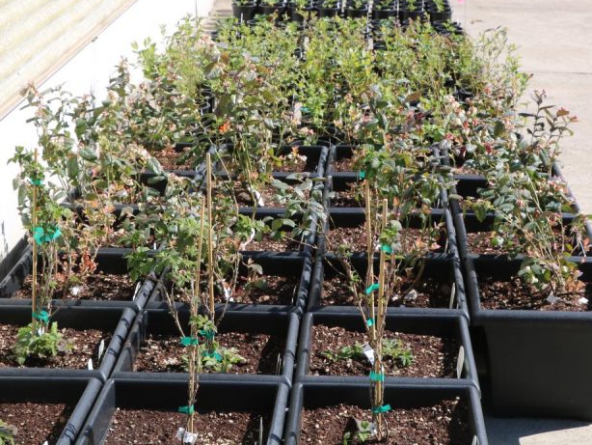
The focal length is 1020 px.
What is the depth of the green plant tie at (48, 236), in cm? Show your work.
Opposite edges: (32, 236), (60, 231)
Physical span ≈ 8.5 cm
Span in the image = sqrt((60 - 32)^2 + (236 - 231)^2) = 28 px
Distance = focal length * physical span / span in the image = 1020 * 8.5 / 28 = 309.6 cm
